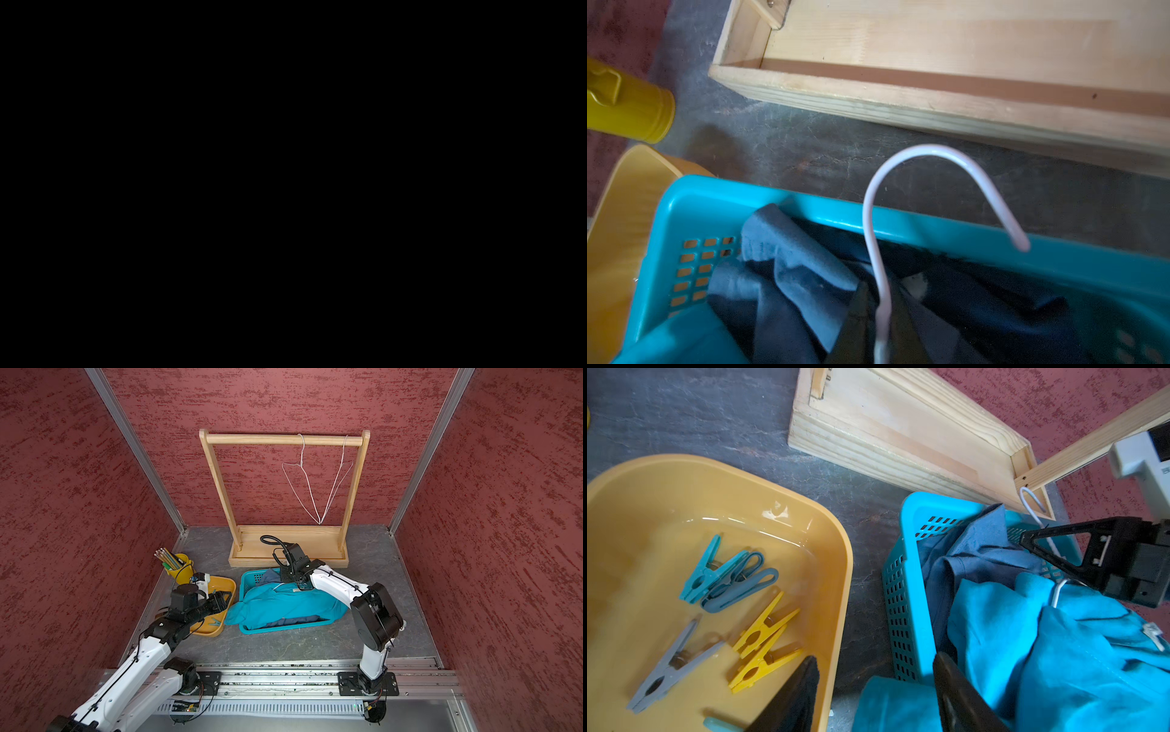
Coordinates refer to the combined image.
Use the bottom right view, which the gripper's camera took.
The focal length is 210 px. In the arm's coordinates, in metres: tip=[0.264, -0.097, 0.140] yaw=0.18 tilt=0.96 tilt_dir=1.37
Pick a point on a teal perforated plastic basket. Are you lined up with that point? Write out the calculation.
Teal perforated plastic basket: at (897, 604)
Spot straight below the gripper: (834, 656)
Error right in the image ~ 0.068 m
Error up in the image ~ 0.042 m
Image right, in the arm's axes = (cos(yaw), sin(yaw)) = (cos(0.18), sin(0.18)) = (0.984, 0.179)
Image up, in the arm's axes = (-sin(yaw), cos(yaw)) = (-0.179, 0.984)
Move = error right * image right + error up * image up = 0.068 * (0.984, 0.179) + 0.042 * (-0.179, 0.984) = (0.059, 0.054) m
Goal = tip + move = (0.264, -0.097) + (0.059, 0.054) = (0.323, -0.043) m
Distance to move = sqrt(0.059**2 + 0.054**2) = 0.080 m
Lined up (within 0.02 m)? 0.080 >= 0.02, so no
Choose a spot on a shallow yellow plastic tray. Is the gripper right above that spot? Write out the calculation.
Shallow yellow plastic tray: at (745, 493)
Spot straight below the gripper: (834, 656)
Error right in the image ~ -0.080 m
Error up in the image ~ 0.113 m
Image right, in the arm's axes = (cos(yaw), sin(yaw)) = (cos(0.18), sin(0.18)) = (0.984, 0.179)
Image up, in the arm's axes = (-sin(yaw), cos(yaw)) = (-0.179, 0.984)
Move = error right * image right + error up * image up = -0.080 * (0.984, 0.179) + 0.113 * (-0.179, 0.984) = (-0.099, 0.097) m
Goal = tip + move = (0.264, -0.097) + (-0.099, 0.097) = (0.165, 0.000) m
Distance to move = sqrt((-0.099)**2 + 0.097**2) = 0.139 m
Lined up (within 0.02 m)? 0.139 >= 0.02, so no
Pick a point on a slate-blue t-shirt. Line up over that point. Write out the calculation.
Slate-blue t-shirt: at (975, 553)
Spot straight below the gripper: (834, 656)
Error right in the image ~ 0.144 m
Error up in the image ~ 0.092 m
Image right, in the arm's axes = (cos(yaw), sin(yaw)) = (cos(0.18), sin(0.18)) = (0.984, 0.179)
Image up, in the arm's axes = (-sin(yaw), cos(yaw)) = (-0.179, 0.984)
Move = error right * image right + error up * image up = 0.144 * (0.984, 0.179) + 0.092 * (-0.179, 0.984) = (0.125, 0.116) m
Goal = tip + move = (0.264, -0.097) + (0.125, 0.116) = (0.389, 0.019) m
Distance to move = sqrt(0.125**2 + 0.116**2) = 0.171 m
Lined up to begin with (within 0.02 m)? 0.171 >= 0.02, so no
